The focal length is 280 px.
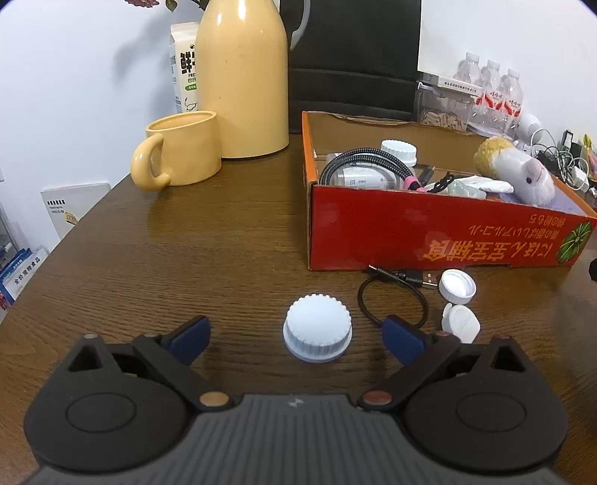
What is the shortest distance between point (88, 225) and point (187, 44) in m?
0.319

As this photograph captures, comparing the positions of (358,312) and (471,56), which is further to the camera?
(471,56)

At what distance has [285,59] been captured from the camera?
0.328 meters

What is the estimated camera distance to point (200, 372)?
0.137 metres

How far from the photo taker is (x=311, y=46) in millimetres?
390

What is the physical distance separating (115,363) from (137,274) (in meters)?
0.151

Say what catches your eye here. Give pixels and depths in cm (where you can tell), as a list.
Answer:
- braided cable [358,159]
- large pale ribbed cap [317,332]: 14.3 cm
- yellow mug [183,149]: 28.7 cm
- small open white cap [457,285]: 17.6 cm
- white oval lid [461,323]: 14.7 cm
- desk [187,243]: 22.8 cm

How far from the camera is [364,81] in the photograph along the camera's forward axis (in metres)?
0.416

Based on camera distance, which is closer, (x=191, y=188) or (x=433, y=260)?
(x=433, y=260)

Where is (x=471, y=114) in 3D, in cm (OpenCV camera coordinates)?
(38.0, -29.2, 46.7)

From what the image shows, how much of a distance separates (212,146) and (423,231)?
0.861ft

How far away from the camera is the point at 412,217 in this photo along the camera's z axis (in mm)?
165

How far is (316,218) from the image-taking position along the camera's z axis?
0.169 metres

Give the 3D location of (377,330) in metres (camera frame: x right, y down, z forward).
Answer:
(0.049, 0.050, 0.162)

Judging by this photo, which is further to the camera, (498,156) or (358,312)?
(498,156)

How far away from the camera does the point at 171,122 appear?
0.323 m

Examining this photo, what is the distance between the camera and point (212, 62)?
0.292m

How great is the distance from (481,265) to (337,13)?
45.1cm
